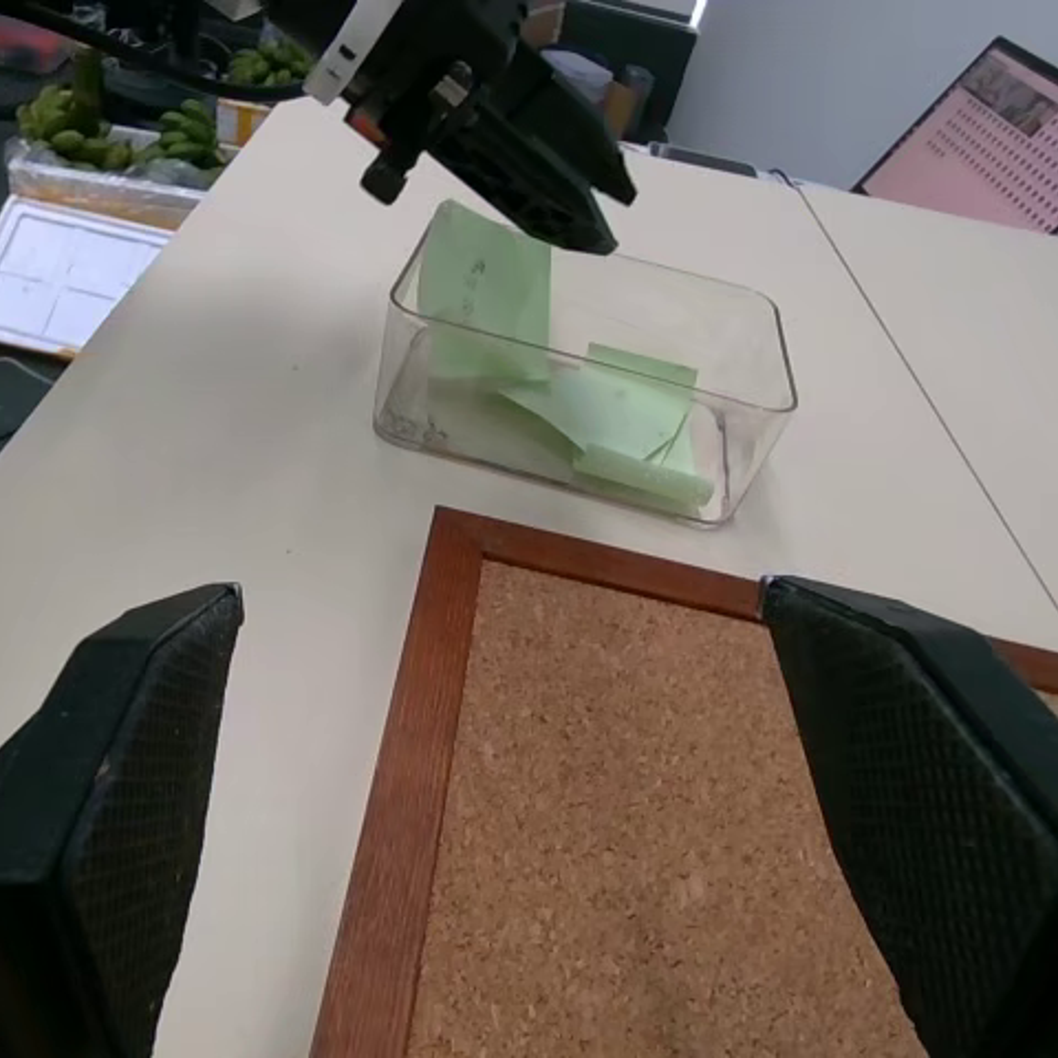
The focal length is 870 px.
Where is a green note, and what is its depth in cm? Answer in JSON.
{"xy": [483, 276], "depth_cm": 35.8}
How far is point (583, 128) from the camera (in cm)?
28.4
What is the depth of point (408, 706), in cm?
22.6
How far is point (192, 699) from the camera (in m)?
0.082
